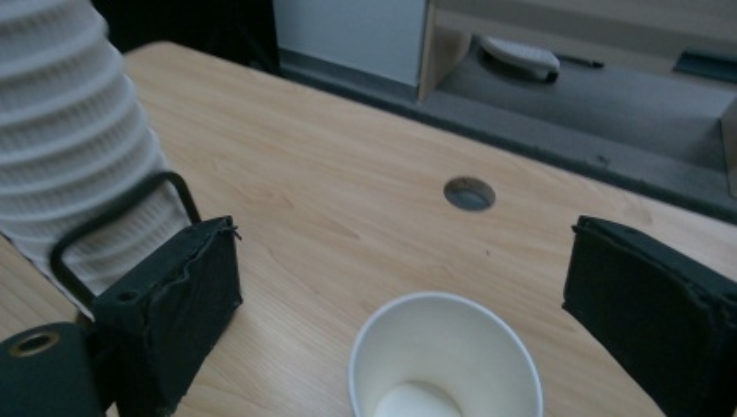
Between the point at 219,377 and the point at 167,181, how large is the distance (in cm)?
13.1

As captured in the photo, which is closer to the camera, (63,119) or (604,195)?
(63,119)

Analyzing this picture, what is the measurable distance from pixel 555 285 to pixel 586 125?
1594 mm

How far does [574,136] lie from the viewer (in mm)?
1556

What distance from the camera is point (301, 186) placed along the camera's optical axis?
36.9 centimetres

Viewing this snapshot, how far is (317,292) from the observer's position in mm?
286

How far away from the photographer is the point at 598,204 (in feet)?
1.18

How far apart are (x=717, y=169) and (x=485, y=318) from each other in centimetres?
178.3

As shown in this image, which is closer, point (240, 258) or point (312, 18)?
point (240, 258)

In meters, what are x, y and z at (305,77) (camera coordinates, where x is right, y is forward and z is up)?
(-0.307, 1.847, 0.641)

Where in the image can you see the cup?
(445,357)

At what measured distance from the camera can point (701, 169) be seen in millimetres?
1422

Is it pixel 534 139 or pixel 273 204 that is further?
pixel 534 139

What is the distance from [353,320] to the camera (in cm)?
27.0

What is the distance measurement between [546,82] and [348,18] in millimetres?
1034

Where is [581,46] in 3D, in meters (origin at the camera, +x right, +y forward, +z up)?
(0.726, 1.274, 0.551)

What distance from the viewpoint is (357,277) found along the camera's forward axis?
0.973 feet

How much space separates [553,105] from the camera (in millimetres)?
1732
